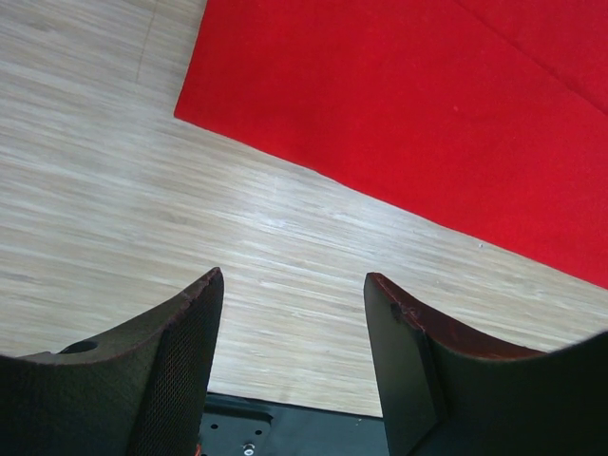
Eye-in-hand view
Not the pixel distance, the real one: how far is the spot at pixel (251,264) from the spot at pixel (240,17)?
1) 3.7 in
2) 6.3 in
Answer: 2) 6.3 in
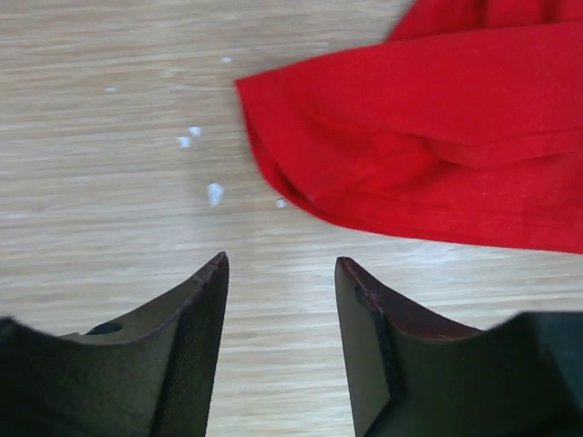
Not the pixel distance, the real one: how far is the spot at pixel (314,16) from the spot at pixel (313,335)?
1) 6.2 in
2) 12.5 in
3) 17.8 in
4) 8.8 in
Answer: 4) 8.8 in
